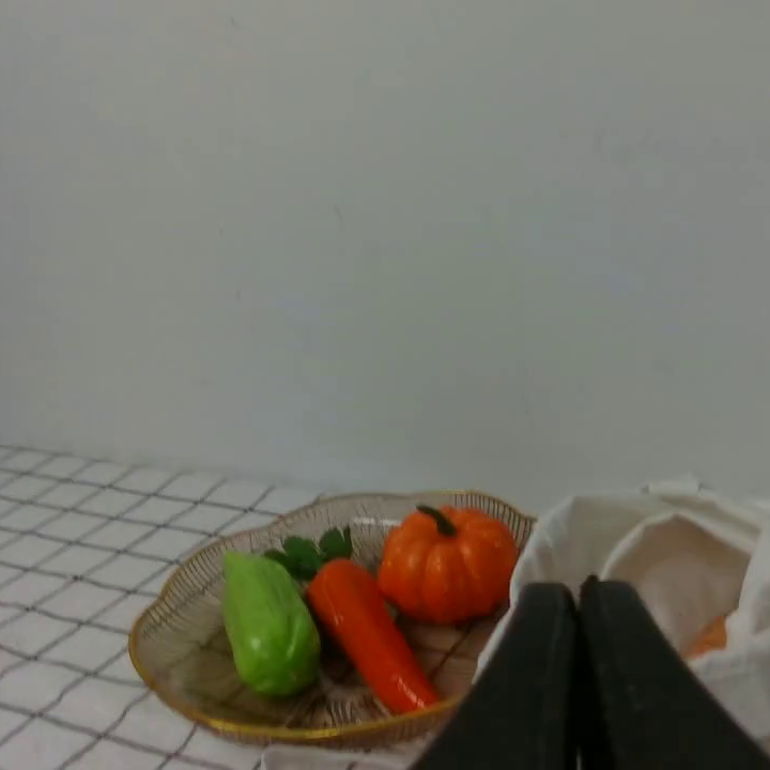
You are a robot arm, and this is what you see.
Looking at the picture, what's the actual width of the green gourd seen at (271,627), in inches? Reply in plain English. Width-wise, the green gourd seen at (271,627) comes in at 1.7 inches.
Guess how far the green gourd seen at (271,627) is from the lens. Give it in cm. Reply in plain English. From where the picture was taken, the green gourd seen at (271,627) is about 50.9 centimetres away.
